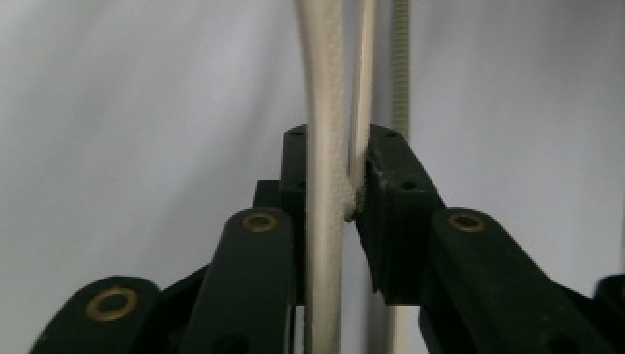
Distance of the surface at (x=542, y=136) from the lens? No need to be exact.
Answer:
18cm
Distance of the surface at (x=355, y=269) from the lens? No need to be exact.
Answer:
13cm
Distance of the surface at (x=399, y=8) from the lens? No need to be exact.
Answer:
17cm
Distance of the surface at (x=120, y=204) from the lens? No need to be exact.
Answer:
12cm
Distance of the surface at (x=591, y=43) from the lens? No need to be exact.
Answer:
20cm
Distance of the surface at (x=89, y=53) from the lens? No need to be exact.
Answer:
13cm
